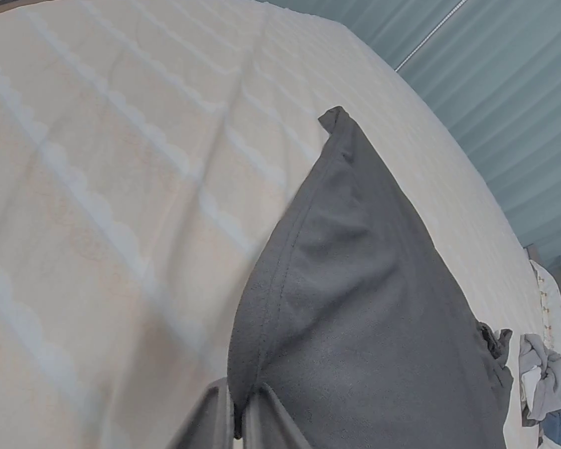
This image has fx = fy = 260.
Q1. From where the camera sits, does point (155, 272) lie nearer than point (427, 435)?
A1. Yes

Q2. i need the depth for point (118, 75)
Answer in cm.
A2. About 20.5 cm

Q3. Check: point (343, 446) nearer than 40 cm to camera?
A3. Yes

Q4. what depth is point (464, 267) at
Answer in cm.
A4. About 42.1 cm

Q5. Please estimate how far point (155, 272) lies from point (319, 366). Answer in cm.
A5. About 13.1 cm

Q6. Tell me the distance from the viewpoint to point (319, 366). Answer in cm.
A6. About 17.0 cm

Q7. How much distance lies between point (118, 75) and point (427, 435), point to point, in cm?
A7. About 48.2 cm

